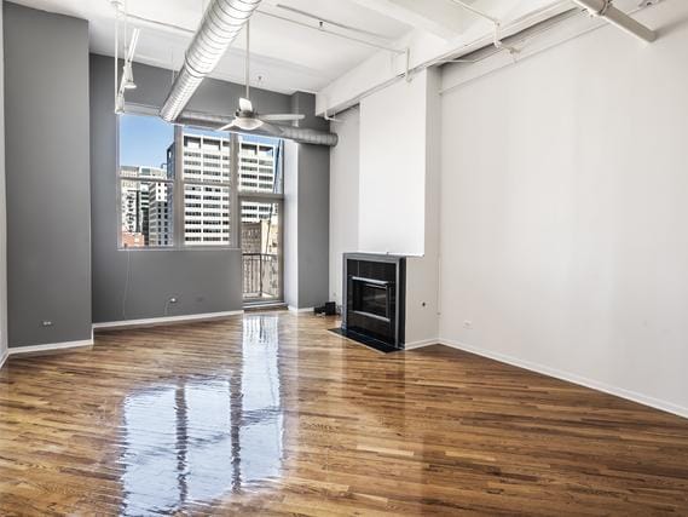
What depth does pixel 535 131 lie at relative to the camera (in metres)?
4.30

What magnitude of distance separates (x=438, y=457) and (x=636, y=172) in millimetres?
2895

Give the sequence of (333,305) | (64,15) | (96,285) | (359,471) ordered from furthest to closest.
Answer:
(333,305)
(96,285)
(64,15)
(359,471)

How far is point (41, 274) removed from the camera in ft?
15.9

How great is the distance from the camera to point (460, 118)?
16.8ft

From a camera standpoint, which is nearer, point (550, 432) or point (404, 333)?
point (550, 432)

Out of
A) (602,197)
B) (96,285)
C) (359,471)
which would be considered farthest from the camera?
(96,285)

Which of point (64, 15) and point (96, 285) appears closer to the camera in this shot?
point (64, 15)

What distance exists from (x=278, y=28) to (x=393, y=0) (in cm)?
174

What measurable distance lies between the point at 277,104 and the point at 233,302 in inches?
143

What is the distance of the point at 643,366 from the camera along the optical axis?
3450 mm

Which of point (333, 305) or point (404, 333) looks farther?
point (333, 305)

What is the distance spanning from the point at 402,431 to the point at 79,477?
2.01 m

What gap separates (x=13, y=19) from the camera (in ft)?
15.0

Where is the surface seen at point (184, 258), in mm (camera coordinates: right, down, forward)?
(-2612, 0, 6723)

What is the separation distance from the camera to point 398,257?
516 cm

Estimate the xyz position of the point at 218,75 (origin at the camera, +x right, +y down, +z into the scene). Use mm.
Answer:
(-2021, -2937, 6602)

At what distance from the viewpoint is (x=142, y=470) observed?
7.90ft

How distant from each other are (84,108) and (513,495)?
19.1ft

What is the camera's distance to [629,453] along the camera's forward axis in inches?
104

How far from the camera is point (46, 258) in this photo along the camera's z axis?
484cm

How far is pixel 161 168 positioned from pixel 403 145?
3.90m

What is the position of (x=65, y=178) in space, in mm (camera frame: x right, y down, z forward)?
(-3318, -952, 4912)
